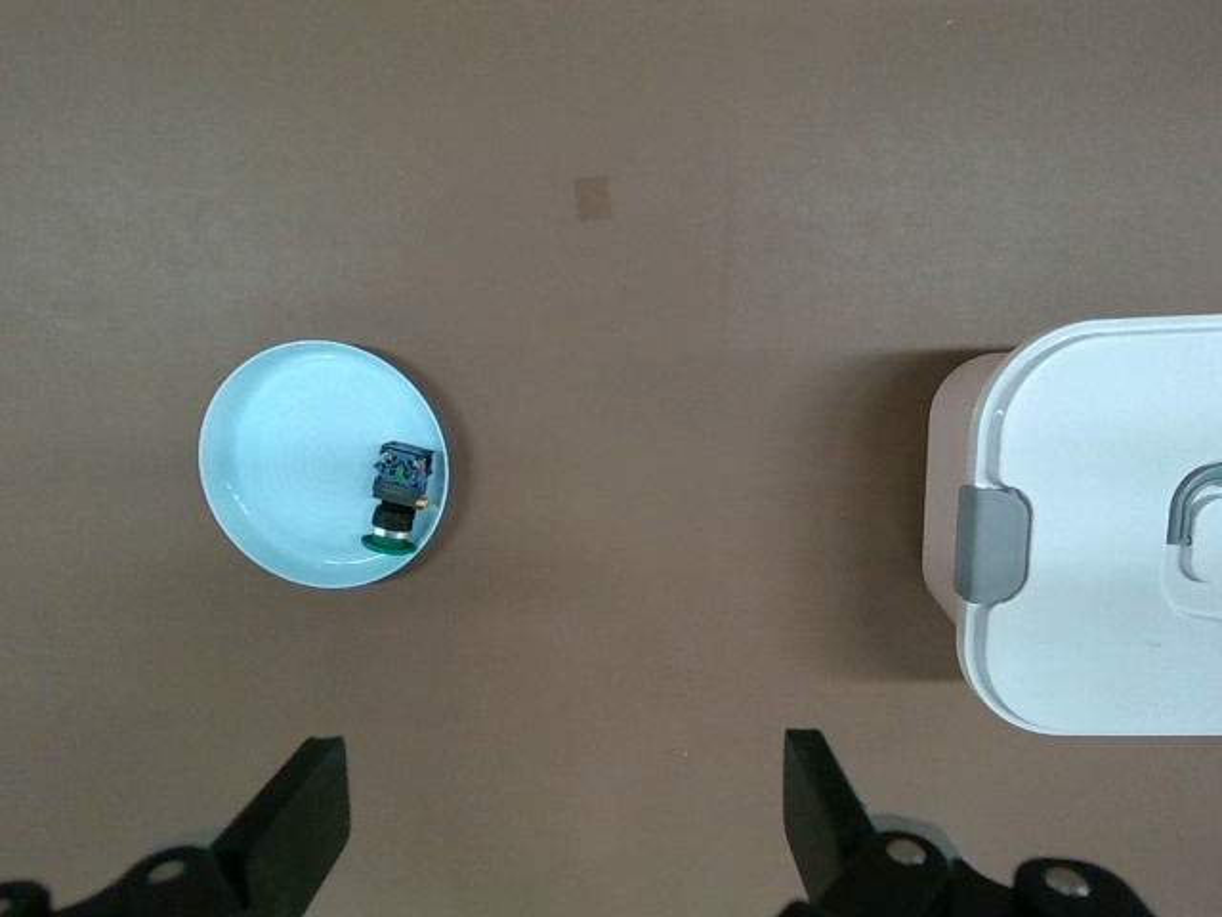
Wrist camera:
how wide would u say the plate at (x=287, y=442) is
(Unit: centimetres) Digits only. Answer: 18.9
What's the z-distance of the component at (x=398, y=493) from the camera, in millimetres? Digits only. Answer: 527
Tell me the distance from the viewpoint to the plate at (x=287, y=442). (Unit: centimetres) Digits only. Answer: 56.0
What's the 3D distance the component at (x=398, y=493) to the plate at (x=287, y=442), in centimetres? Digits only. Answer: 10.7
